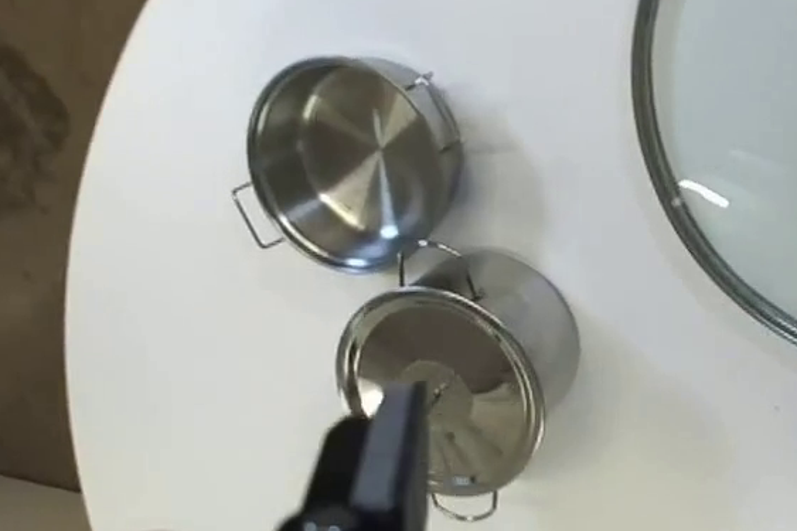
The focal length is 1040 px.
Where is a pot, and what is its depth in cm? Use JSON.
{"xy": [350, 129], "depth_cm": 48.9}
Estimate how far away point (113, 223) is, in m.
0.591
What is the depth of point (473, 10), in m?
0.461
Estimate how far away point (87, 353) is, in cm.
63.9
